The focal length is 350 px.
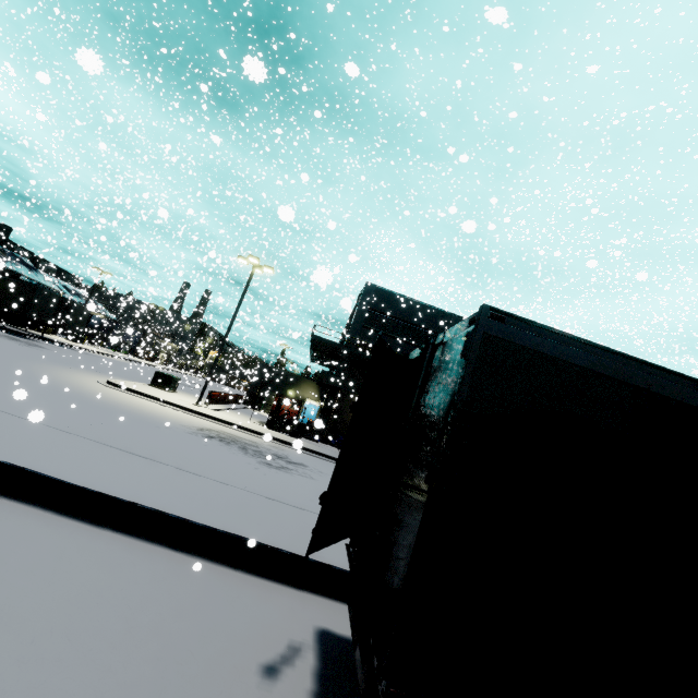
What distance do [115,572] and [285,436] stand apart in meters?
17.0

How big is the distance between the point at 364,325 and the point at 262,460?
21.1 meters

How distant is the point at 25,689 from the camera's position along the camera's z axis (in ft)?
8.95

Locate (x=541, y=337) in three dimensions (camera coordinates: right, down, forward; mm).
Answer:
(1539, -92, 2791)

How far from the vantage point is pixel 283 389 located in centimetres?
3888

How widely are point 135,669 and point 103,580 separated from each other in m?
1.44

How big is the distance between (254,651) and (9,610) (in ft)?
8.07

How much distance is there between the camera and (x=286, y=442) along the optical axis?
19.5 m

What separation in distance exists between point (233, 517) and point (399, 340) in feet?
81.4

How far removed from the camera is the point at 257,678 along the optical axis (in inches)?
141

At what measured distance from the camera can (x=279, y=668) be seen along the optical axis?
3814mm

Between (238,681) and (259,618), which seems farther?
(259,618)

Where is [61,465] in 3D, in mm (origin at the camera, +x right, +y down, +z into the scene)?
(-4912, 1985, 5965)

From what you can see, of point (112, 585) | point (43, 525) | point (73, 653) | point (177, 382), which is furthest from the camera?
point (177, 382)

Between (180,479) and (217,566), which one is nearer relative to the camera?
(217,566)

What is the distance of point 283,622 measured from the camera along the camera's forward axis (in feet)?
15.1

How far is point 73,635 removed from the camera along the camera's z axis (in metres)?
3.35

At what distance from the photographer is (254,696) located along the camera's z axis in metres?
3.37

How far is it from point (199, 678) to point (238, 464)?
8.49 metres

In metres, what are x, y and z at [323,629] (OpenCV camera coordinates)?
(-0.35, 3.82, 4.75)

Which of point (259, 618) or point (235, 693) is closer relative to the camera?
point (235, 693)

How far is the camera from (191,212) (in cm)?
1013

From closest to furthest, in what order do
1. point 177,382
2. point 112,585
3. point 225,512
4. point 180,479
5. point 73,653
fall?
point 73,653 < point 112,585 < point 225,512 < point 180,479 < point 177,382
